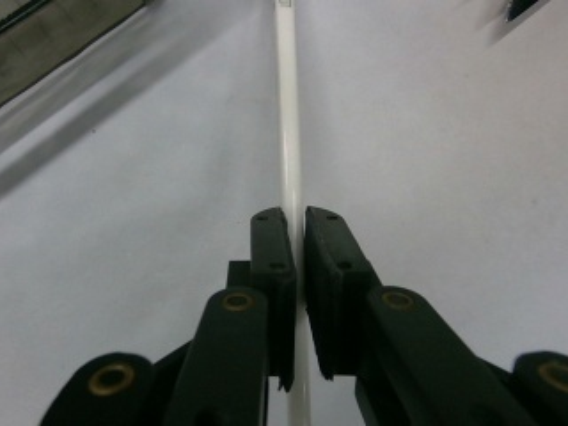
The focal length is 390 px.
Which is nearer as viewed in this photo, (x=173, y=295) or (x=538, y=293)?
(x=173, y=295)

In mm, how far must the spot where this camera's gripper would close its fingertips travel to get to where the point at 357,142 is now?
55

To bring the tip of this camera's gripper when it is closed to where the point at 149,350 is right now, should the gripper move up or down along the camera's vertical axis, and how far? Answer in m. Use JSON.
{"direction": "down", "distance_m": 0.040}

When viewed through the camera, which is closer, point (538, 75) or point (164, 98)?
point (164, 98)

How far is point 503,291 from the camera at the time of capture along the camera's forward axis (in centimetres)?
15.2

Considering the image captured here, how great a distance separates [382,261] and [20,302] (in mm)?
129

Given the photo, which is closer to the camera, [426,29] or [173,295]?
[173,295]

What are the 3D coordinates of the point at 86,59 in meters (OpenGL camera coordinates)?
(-0.072, 0.056, -0.136)

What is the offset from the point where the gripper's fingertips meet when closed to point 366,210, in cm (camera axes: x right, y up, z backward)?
(2.8, 0.8, -3.3)

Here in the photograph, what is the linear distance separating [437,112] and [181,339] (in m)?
0.129

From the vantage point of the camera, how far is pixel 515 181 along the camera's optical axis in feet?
0.514

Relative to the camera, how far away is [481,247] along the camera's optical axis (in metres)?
0.152

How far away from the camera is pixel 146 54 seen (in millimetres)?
140

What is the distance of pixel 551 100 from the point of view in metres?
0.162

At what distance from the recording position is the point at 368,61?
0.500ft

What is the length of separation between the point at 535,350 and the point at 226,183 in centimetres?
13.4

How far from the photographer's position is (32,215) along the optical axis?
0.129 metres

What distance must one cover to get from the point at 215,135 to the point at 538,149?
5.06 inches

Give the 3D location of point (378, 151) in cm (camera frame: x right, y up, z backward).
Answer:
(3.6, 2.3, -15.0)

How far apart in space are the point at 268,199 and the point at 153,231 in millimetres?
43

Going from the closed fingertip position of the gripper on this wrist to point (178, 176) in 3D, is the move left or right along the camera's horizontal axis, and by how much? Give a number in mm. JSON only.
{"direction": "left", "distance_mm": 42}

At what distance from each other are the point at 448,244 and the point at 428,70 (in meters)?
0.069

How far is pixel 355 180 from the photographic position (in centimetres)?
14.7

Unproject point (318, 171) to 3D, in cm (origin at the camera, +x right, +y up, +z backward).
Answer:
(1.3, 1.6, -14.6)

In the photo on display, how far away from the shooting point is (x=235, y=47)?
0.145 metres
